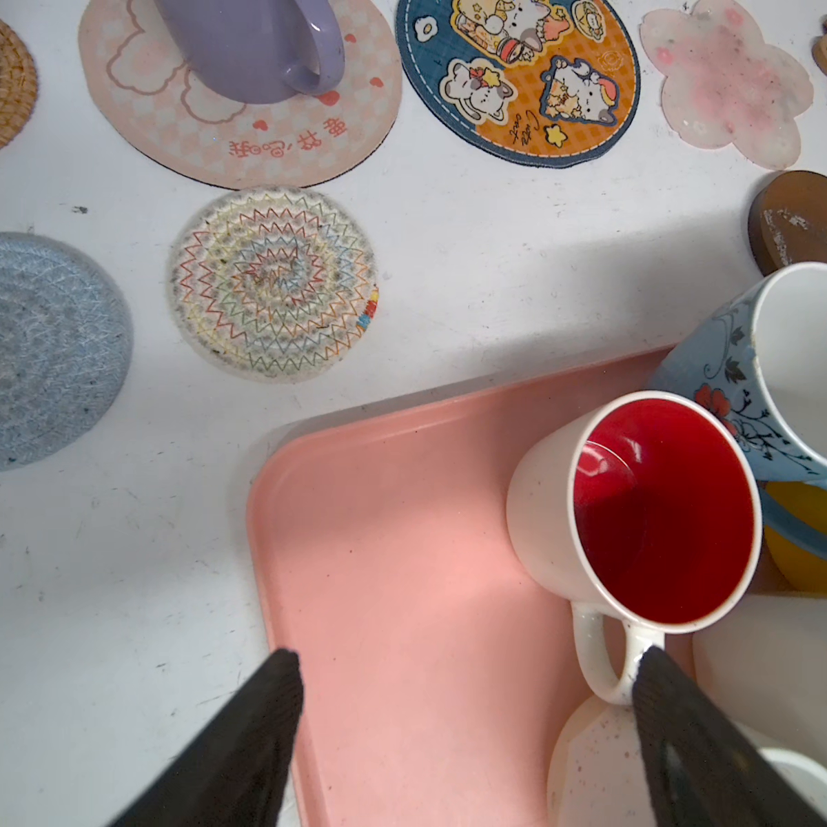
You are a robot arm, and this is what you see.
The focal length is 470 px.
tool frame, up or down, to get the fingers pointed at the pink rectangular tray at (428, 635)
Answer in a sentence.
In the gripper's frame, pointing straight at the pink rectangular tray at (428, 635) requires the gripper to move down.
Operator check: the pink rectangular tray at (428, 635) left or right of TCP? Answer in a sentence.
Compared with the jaws, the pink rectangular tray at (428, 635) is off to the left.
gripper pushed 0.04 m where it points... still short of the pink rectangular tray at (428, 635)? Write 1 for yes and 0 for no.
1
